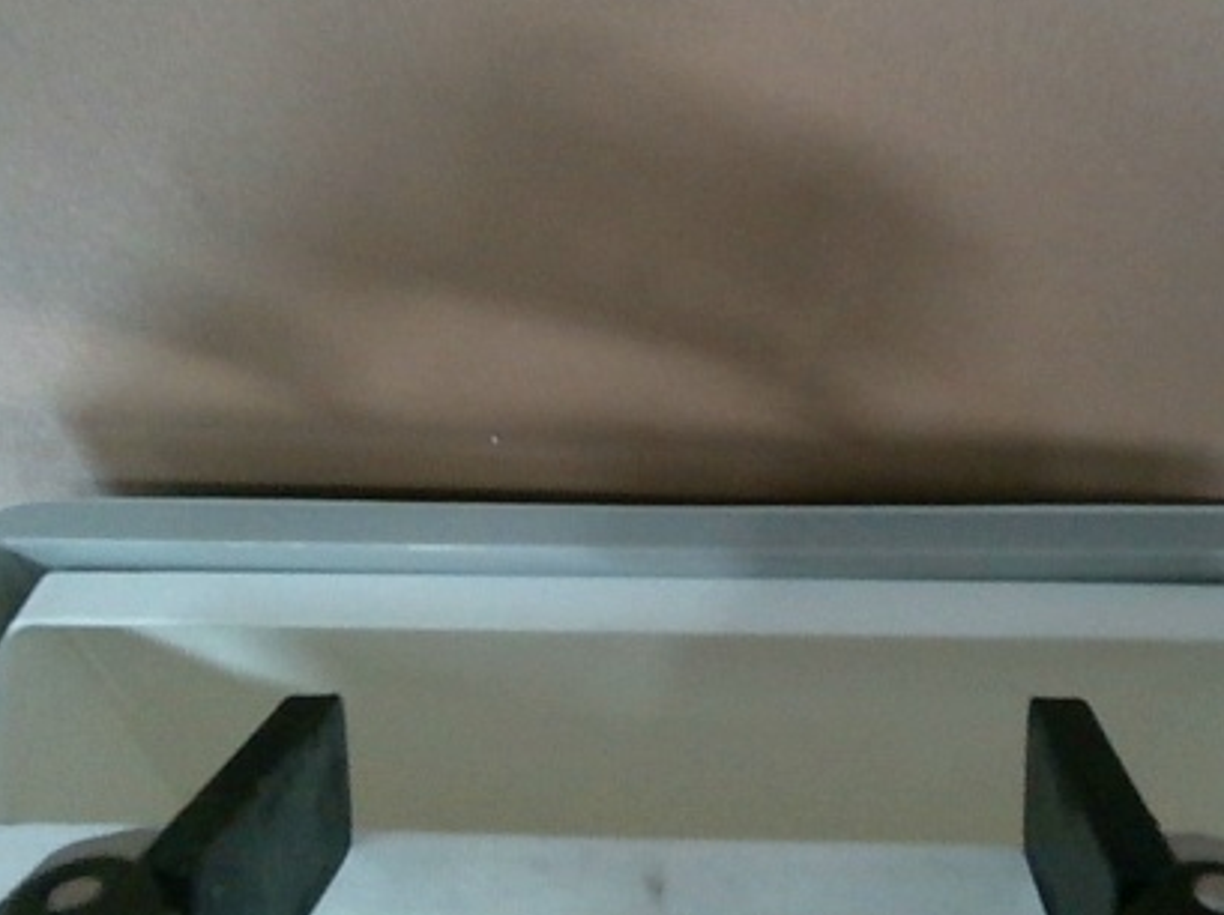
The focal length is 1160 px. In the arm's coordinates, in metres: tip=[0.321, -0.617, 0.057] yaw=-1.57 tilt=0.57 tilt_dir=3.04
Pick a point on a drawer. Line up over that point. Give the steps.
Drawer: at (695, 542)
Going straight down, the gripper lands at: (727, 428)
Gap right in the picture ≈ -0.006 m
Gap up in the picture ≈ -0.018 m
Picture right, in the arm's axes = (cos(yaw), sin(yaw)) = (cos(-1.57), sin(-1.57)) = (0.001, -1.000)
Picture up, in the arm's axes = (-sin(yaw), cos(yaw)) = (1.000, 0.001)
Move = gap right × picture right + gap up × picture up = -0.006 × (0.001, -1.000) + (-0.018) × (1.000, 0.001) = (-0.018, 0.006) m
New position = tip + move = (0.321, -0.617) + (-0.018, 0.006) = (0.303, -0.611) m
Length of the move = √((-0.018)² + 0.006²) = 0.019 m
Already lined up (within 0.02 m)? 0.019 < 0.02, so yes
